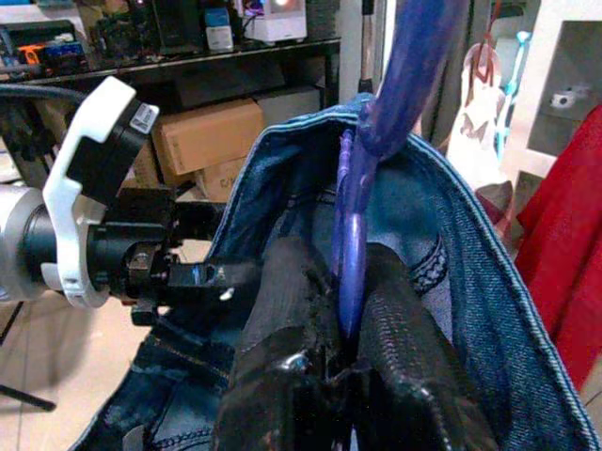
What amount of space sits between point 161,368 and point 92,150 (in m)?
0.126

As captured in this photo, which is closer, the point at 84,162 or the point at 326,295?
the point at 326,295

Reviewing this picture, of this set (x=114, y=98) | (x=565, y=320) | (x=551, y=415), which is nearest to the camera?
(x=551, y=415)

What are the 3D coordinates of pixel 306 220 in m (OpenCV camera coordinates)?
(0.002, -0.001, 0.164)

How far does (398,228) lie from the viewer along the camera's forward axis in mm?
131

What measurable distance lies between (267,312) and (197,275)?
138 mm

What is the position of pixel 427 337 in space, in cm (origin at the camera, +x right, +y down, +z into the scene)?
(2.0, 1.8, 6.0)

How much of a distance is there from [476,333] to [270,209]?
0.094 m

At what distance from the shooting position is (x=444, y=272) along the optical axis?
0.122 meters

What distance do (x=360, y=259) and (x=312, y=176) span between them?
0.085 meters

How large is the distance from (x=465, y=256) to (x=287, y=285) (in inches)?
2.47

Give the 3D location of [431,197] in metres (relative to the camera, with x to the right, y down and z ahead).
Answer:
(0.039, -0.007, 0.114)

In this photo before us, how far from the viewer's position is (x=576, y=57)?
844 mm

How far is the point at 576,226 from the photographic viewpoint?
1.542 ft

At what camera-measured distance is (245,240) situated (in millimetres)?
175

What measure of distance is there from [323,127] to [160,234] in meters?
0.125

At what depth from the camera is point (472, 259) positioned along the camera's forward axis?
4.15 inches

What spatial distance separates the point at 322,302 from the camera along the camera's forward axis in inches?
2.63

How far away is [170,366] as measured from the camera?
218 millimetres

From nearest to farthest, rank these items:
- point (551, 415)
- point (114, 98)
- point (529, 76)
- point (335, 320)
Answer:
point (335, 320), point (551, 415), point (114, 98), point (529, 76)

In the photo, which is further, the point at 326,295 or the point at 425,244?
the point at 425,244

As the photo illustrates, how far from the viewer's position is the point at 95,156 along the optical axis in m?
0.170

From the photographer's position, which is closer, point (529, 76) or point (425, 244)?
point (425, 244)
